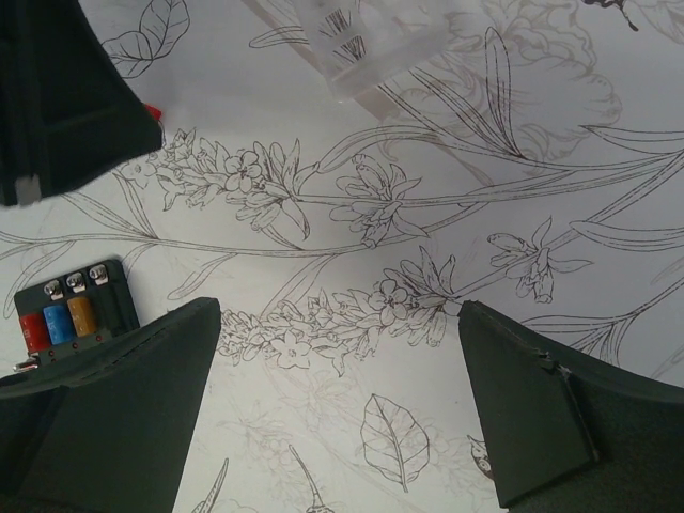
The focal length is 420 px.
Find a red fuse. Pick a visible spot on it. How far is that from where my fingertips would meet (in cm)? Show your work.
Where the fingertips would meet: pixel (329, 309), depth: about 14.9 cm
Red fuse: pixel (34, 328), depth: about 21.2 cm
Ahead = object depth - fingertip depth = 21.2 - 14.9 = 6.3 cm
Right of the fingertips: about -15.3 cm
Down from the fingertips: about 1.8 cm
Straight-line distance = sqrt(ahead^2 + right^2 + down^2) = sqrt(6.3^2 + (-15.3)^2 + 1.8^2) = 16.6 cm
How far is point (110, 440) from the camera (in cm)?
8.1
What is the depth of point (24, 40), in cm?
12.1
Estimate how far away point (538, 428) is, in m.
0.091
